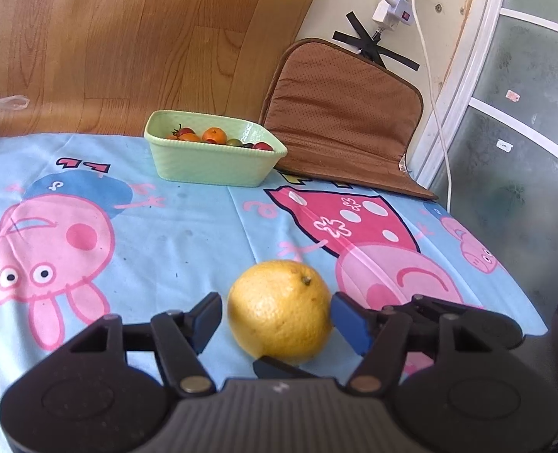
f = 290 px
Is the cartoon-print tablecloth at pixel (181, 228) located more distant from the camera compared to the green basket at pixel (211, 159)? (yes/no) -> No
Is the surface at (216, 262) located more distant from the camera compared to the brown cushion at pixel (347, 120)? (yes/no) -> No
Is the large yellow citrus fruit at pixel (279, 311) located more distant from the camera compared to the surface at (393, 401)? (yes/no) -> Yes
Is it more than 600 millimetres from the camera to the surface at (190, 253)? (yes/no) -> No
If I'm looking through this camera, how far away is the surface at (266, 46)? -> In camera coordinates, the surface at (266, 46) has a depth of 43.8 centimetres.
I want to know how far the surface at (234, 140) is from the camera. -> The surface at (234, 140) is at a depth of 42.8 centimetres.
